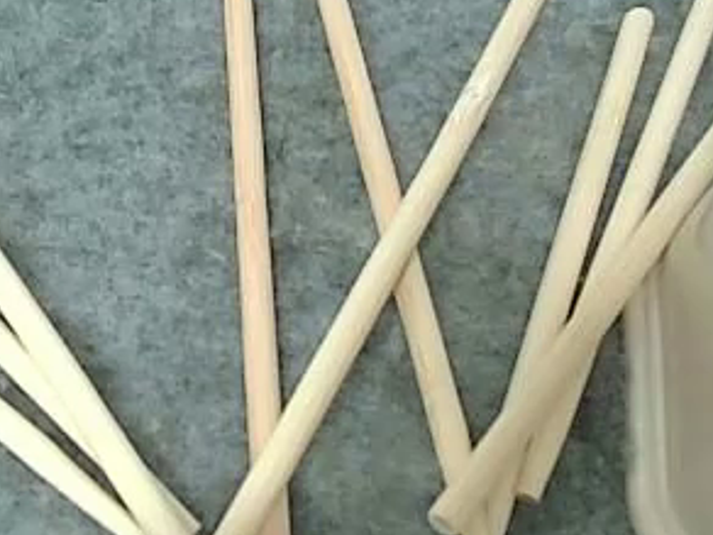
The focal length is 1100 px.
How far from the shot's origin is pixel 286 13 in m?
0.226

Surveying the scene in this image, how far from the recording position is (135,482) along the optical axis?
16.9 centimetres

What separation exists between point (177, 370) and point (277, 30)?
0.075 metres

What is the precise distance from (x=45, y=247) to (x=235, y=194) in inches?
1.42

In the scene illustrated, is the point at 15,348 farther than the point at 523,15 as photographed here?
No

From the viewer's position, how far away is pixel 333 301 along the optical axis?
197 millimetres

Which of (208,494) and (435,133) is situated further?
(435,133)

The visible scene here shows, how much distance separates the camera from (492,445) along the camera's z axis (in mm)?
181

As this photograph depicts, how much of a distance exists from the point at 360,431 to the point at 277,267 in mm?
34

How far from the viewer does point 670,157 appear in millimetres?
221

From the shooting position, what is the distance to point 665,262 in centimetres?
20.0

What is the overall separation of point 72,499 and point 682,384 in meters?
0.100

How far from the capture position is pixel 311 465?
0.181 metres

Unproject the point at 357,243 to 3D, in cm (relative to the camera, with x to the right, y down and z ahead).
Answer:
(0.0, -0.4, 20.3)

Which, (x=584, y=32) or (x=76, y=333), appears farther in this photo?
(x=584, y=32)

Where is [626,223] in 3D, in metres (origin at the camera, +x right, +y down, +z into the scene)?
(0.048, -0.007, 0.210)

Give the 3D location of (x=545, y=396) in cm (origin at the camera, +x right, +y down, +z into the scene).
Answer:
(3.1, 2.2, 18.8)

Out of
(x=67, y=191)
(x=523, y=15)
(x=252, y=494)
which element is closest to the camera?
(x=252, y=494)

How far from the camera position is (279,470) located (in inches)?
6.87

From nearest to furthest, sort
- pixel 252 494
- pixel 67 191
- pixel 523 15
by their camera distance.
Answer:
pixel 252 494 → pixel 67 191 → pixel 523 15

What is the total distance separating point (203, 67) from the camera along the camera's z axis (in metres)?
0.217

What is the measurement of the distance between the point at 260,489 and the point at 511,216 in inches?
2.86

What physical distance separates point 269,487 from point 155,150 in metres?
0.071
